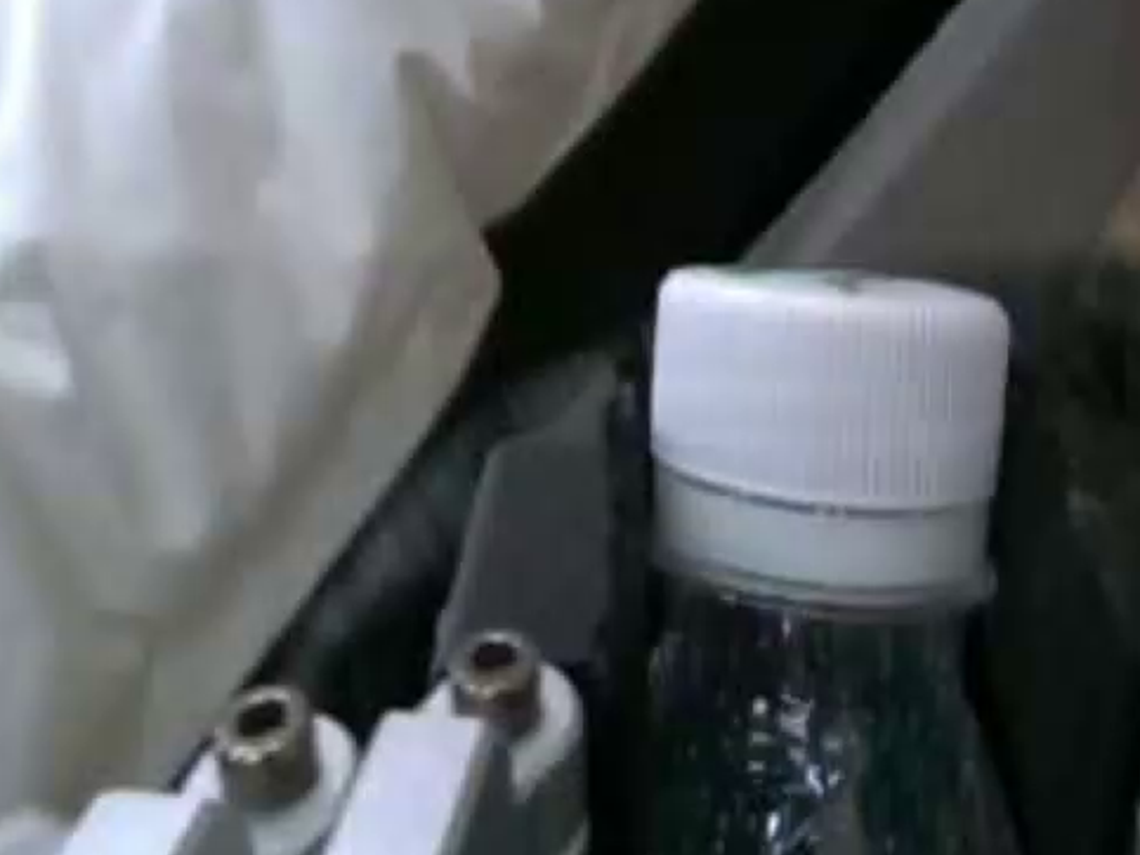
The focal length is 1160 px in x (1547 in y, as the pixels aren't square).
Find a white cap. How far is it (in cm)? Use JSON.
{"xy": [831, 405], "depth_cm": 11.0}
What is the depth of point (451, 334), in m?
0.579
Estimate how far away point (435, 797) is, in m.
0.072
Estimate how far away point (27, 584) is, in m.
0.470
